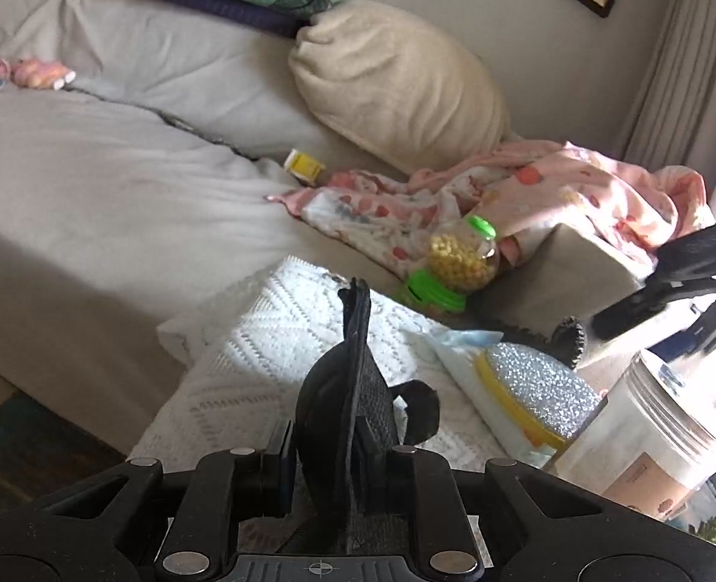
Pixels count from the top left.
(1) What's the camera-distance offset of the surface at (584, 350) beyond the surface at (327, 491), in mm?
Solution: 207 mm behind.
(2) What's the z-distance of the surface at (375, 10) from the camera, in mm?
Solution: The camera is 791 mm from the surface at (375, 10).
(3) Is the camera closer to the surface at (616, 190) than to the surface at (70, 44)? (yes/no)
Solution: Yes.
(4) depth of the surface at (577, 265)
Measure in mm.
Solution: That's 458 mm.
(5) From this vantage point, how far off is the surface at (81, 331), in mm?
Solution: 368 mm from the camera.
(6) Please compute the straight-line distance between the surface at (584, 350) and the surface at (616, 190). Measure in mm.
Solution: 337 mm
